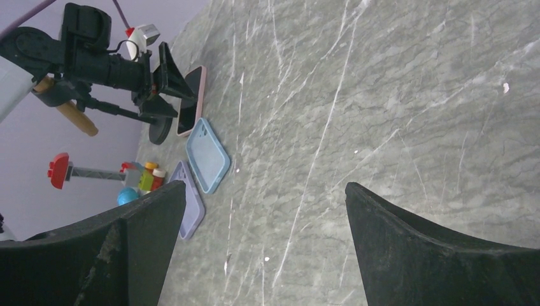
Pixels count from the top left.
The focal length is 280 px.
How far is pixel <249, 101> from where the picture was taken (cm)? 44.7 centimeters
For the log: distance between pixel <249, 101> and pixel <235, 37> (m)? 0.166 meters
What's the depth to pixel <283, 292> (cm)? 31.2 centimeters
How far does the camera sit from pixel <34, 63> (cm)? 40.9 centimeters
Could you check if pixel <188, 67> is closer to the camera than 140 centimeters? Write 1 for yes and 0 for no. 1
